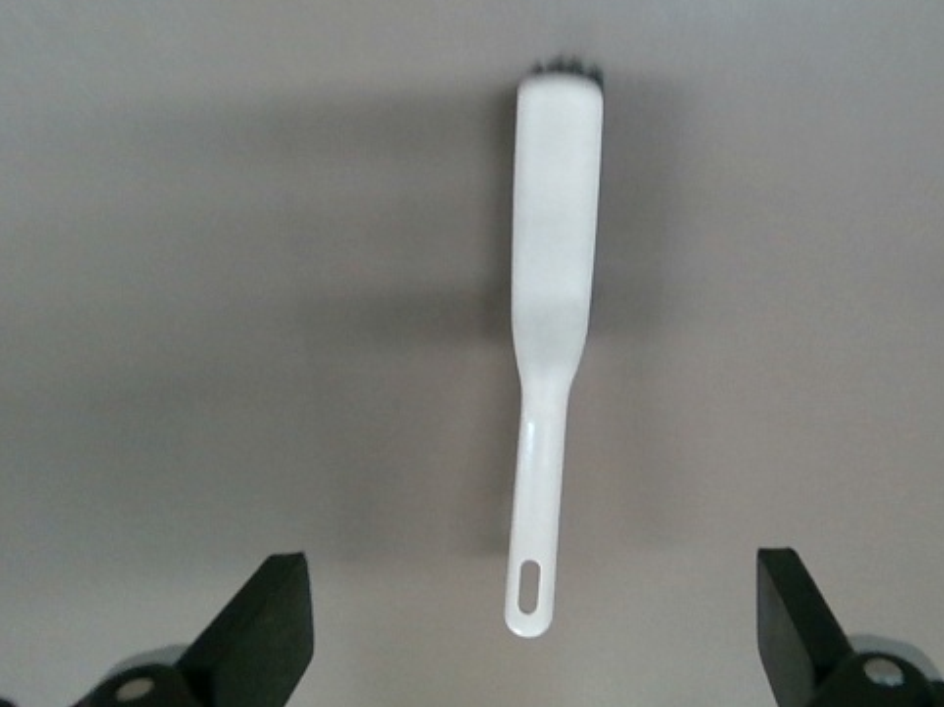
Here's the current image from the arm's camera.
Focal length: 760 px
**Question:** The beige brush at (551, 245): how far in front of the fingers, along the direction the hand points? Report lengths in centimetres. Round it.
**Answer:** 21 cm.

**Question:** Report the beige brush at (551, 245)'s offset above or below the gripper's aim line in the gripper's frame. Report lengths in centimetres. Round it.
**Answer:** Up: 6 cm.

